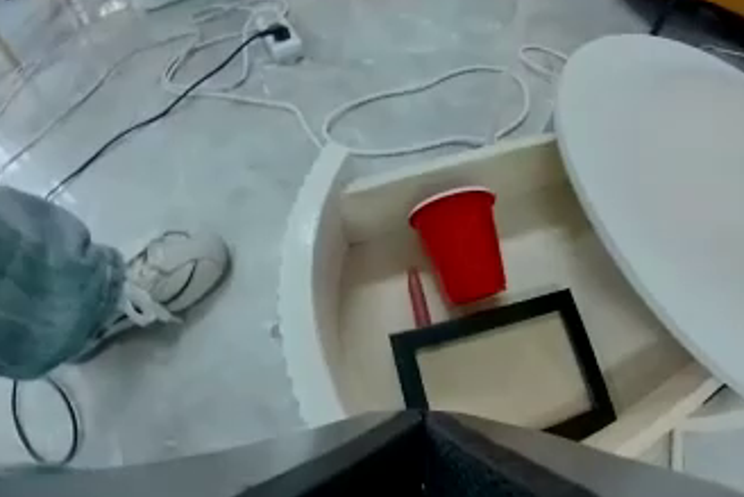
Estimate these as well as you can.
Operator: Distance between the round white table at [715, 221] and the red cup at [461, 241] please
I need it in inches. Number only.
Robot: 8
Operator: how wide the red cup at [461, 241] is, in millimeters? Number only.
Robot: 64
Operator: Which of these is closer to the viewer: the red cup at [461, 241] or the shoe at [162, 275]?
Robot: red cup
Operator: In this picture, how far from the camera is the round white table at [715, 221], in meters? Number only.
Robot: 0.22
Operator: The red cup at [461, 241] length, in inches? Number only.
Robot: 4
